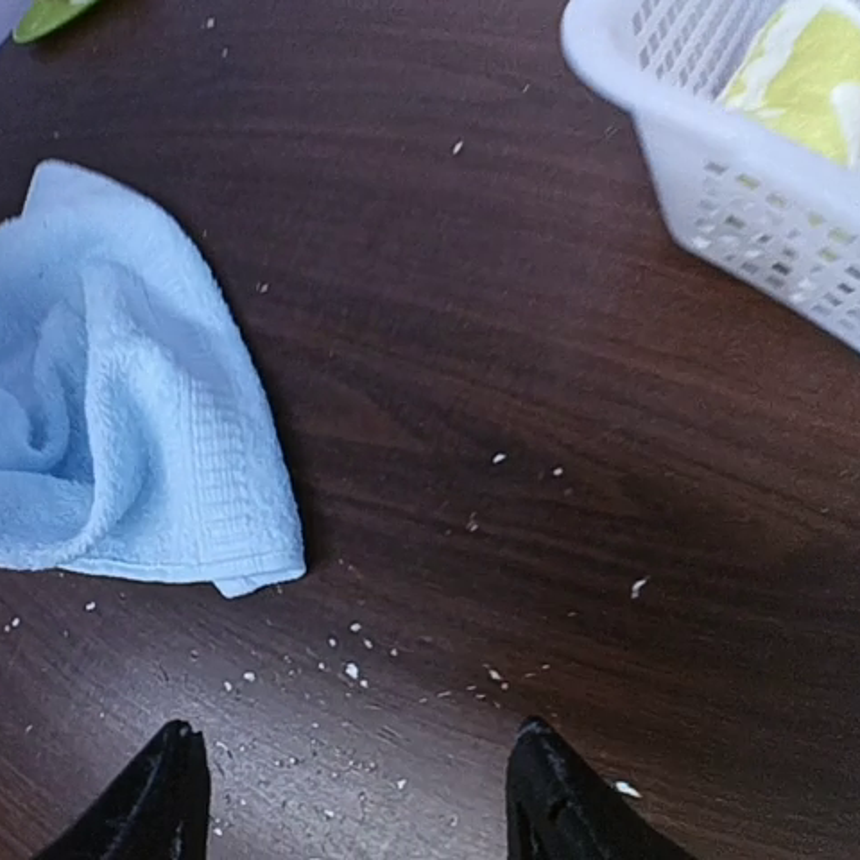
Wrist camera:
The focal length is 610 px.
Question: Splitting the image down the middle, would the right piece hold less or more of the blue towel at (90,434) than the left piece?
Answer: less

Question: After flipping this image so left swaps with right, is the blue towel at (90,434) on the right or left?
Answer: right

